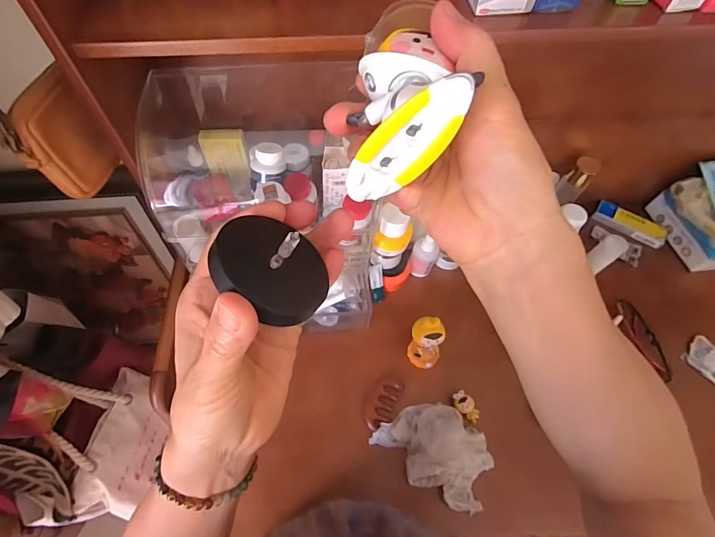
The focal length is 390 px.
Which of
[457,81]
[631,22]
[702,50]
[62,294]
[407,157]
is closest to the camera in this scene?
[457,81]

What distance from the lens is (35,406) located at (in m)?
0.55

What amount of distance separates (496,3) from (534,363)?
0.32 m

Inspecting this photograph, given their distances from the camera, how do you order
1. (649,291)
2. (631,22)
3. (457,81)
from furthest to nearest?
(649,291) → (631,22) → (457,81)

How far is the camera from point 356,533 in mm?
379

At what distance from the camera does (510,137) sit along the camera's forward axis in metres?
0.17

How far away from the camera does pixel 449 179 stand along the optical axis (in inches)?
8.15

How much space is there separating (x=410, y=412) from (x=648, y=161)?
25.27 inches

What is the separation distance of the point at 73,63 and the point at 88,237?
63.0cm

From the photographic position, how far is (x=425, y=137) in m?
0.16

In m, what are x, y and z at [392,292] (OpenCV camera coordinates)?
(0.062, 0.043, 0.733)

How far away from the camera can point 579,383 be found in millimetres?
236

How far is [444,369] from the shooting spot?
676mm

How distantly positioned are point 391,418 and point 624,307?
460 millimetres

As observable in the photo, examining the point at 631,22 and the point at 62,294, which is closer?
the point at 631,22

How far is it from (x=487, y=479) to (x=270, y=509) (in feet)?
1.07

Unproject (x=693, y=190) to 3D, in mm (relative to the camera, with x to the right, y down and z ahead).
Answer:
(592, -141, 746)

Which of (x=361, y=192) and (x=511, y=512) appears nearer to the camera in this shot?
(x=361, y=192)

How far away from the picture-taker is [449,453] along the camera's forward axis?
1.914ft

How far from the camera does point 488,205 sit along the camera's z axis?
185 mm

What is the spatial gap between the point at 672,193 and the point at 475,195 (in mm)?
796

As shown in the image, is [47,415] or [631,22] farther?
[47,415]

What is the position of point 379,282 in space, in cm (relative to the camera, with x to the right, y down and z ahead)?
(3.6, 2.3, 70.0)
